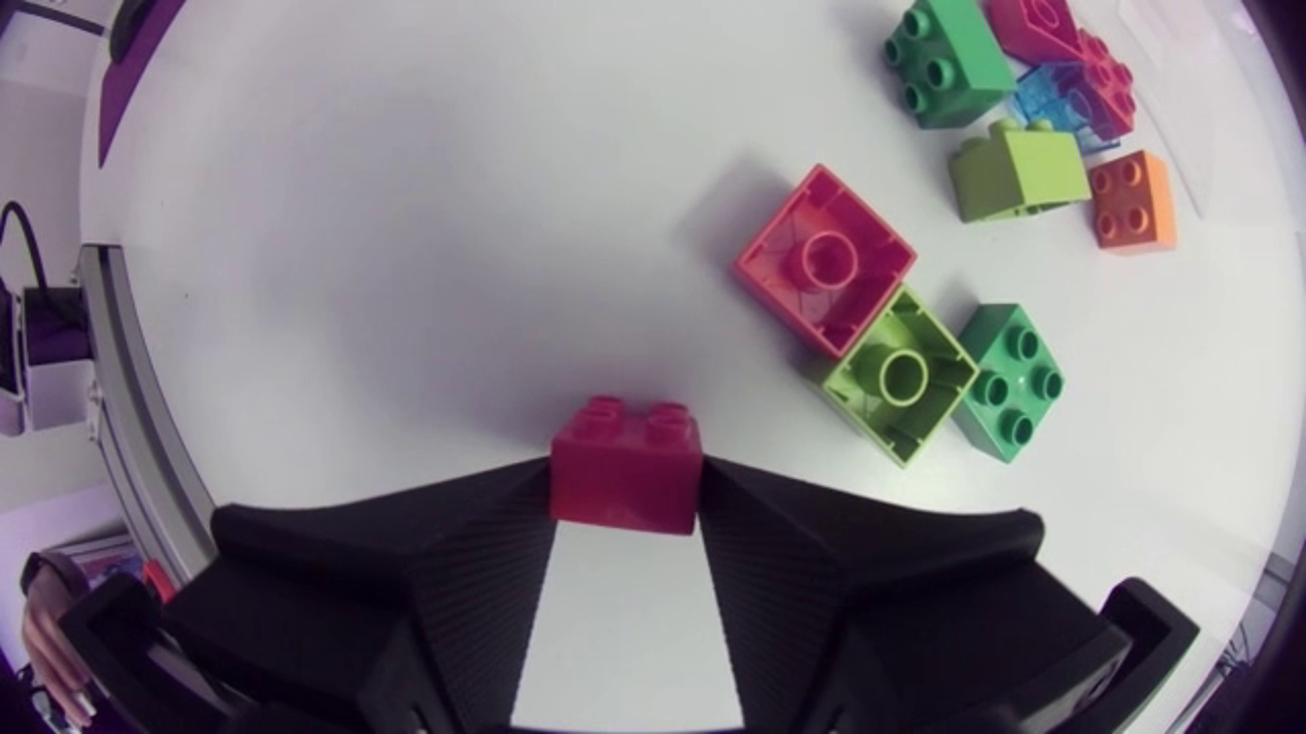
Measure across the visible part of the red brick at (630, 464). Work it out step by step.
True span ≈ 4.0 cm
Edges: (549, 456), (700, 472)
Span in pixels = √((700 - 549)² + (472 - 456)²) = 152 px
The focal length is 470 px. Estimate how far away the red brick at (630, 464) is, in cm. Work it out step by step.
Distance from the camera = focal length · true span / span in pixels = 470 · 4.0 / 152 = 12.4 cm
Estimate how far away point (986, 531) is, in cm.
5.1
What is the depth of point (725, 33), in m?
0.113
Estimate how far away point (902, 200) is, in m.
0.111
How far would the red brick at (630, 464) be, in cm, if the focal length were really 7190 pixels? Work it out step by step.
Distance from the camera = focal length · true span / span in pixels = 7190 · 4.0 / 152 = 189.2 cm
